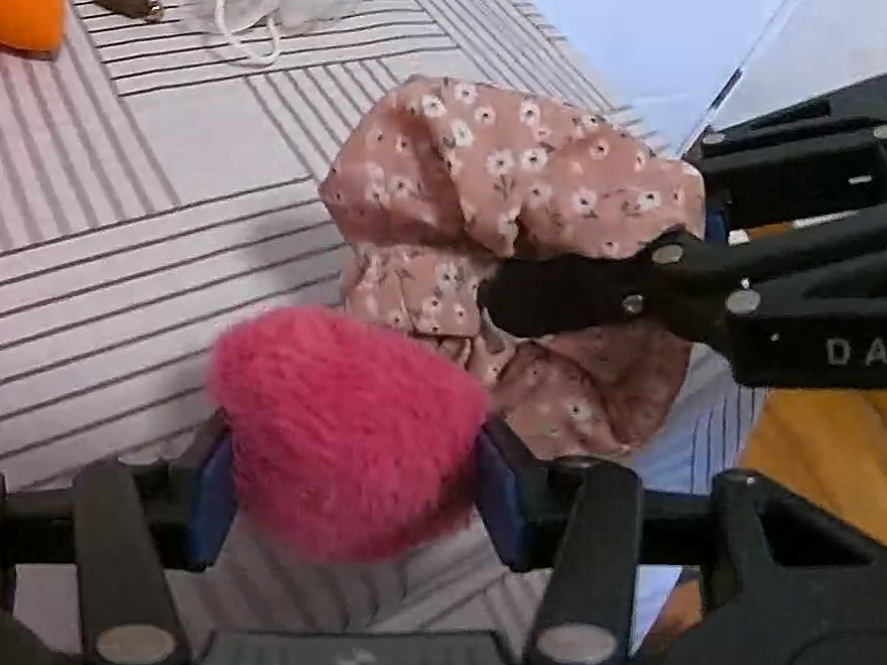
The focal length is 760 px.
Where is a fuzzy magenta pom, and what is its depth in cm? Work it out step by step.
Position in the image: (352, 422)
Endpoints: (227, 418), (470, 461)
Apparent size = sqrt((470 - 227)**2 + (461 - 418)**2) = 247 px
Real size ~ 4.6 cm
Depth = focal length * real size / apparent size = 760 * 4.6 / 247 = 14.2 cm
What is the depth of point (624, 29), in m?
1.027
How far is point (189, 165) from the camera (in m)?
0.266
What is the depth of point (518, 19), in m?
0.421
